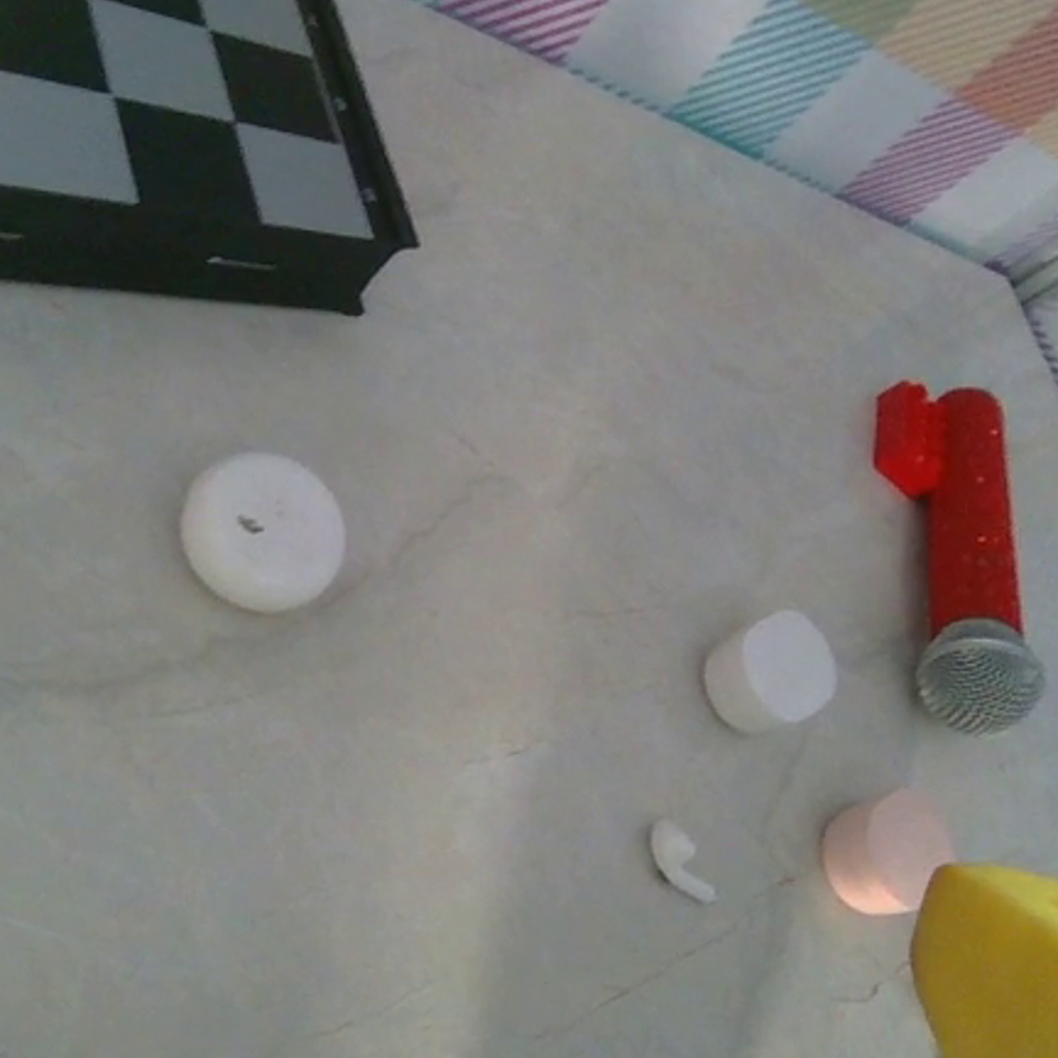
**Question:** Would the small white case at (772, 672) make it through a 100 millimetres-wide passage?
(A) Yes (B) No
**Answer:** (A) Yes

**Question:** If you measured from the camera, would the checkerboard or the pink case at (887, 851) be closer?
(A) the checkerboard (B) the pink case
**Answer:** (A) the checkerboard

**Question:** Give me the direct distance from the red microphone at (968, 554) to the checkerboard at (18, 113).
(A) 768 millimetres (B) 455 millimetres
**Answer:** (B) 455 millimetres

**Question:** So how far away from us is the small white case at (772, 672) in this picture?
(A) 660 millimetres (B) 362 millimetres
**Answer:** (B) 362 millimetres

**Question:** Seen from the camera, which is farther off, the red microphone or the round white case at (263, 532)?
(A) the red microphone (B) the round white case
**Answer:** (A) the red microphone

**Question:** I need the actual distance from the small white case at (772, 672) to the round white case at (263, 532), not the on-screen one.
(A) 204 millimetres (B) 141 millimetres
**Answer:** (A) 204 millimetres

